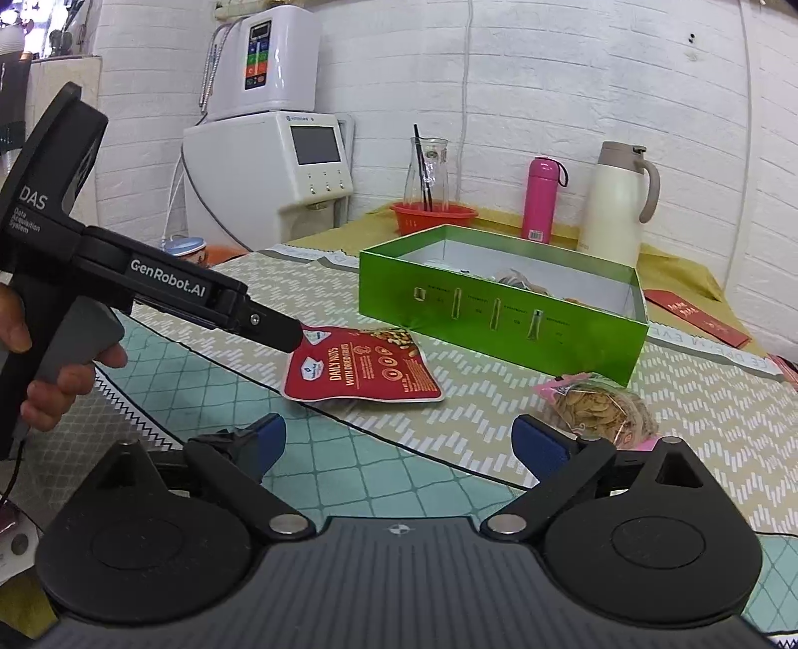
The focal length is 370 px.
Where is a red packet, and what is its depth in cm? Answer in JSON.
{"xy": [336, 361], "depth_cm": 27.9}
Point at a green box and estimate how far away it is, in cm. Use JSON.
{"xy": [555, 336], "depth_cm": 29.0}
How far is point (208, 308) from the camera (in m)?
0.149
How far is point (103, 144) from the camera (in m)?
0.668
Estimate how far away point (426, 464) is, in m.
0.213
